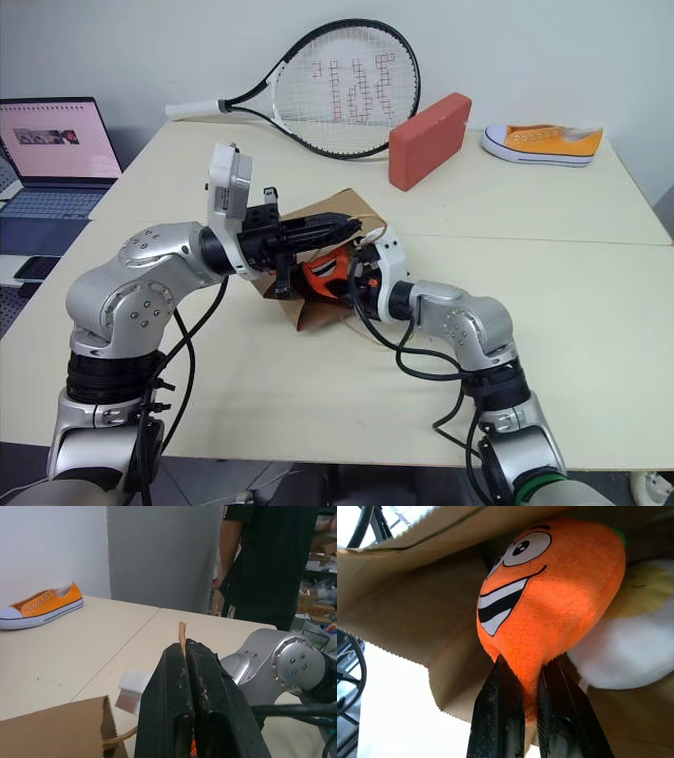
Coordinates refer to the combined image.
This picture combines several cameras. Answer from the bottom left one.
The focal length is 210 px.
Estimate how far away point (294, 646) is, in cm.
20.1
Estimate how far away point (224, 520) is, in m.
0.859
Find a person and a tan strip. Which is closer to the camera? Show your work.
Person: at (274, 559), depth ≈ 86.8 cm
Tan strip: at (182, 630), depth ≈ 10.4 cm
Compare the depths: 10.4 < 86.8
Closer to the camera: tan strip
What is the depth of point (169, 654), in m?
0.080
